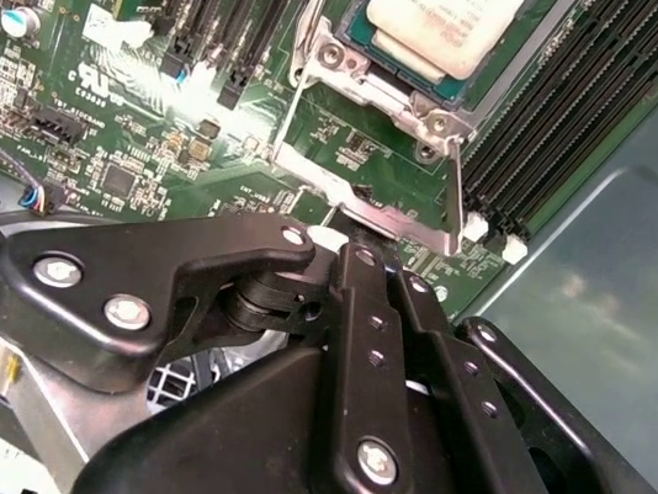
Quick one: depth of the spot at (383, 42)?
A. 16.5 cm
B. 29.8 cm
A
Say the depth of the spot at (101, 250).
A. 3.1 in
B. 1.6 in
A
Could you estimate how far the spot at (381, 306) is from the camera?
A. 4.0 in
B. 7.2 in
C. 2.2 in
A
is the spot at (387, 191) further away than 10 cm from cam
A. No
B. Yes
B
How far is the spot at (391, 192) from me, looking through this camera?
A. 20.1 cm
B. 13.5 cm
A
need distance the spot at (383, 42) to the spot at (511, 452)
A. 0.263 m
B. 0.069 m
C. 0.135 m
C
